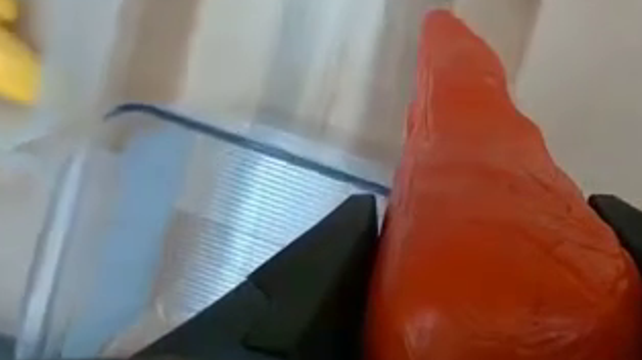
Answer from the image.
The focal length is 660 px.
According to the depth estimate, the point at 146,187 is 38.9 cm from the camera.
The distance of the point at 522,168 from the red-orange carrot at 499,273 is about 2.3 cm.
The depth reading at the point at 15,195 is 40.5 cm.
